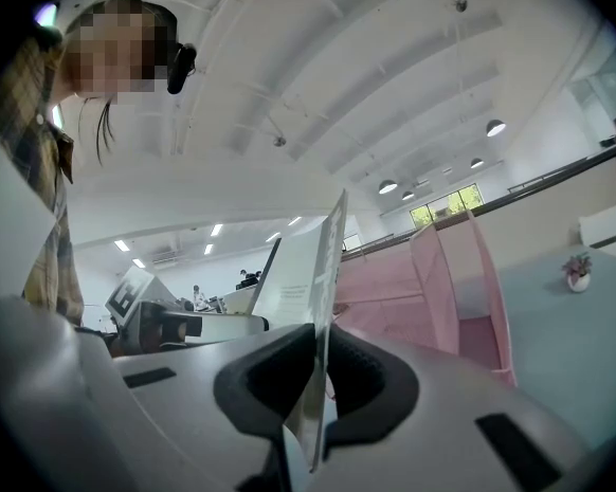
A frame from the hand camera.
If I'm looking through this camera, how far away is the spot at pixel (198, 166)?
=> 2496 mm
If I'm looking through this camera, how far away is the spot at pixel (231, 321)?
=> 141 mm
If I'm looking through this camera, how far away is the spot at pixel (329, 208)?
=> 4455 mm
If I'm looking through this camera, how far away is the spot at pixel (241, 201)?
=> 3011 mm
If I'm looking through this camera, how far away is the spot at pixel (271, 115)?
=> 2257 mm
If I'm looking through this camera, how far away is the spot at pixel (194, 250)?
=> 5186 mm
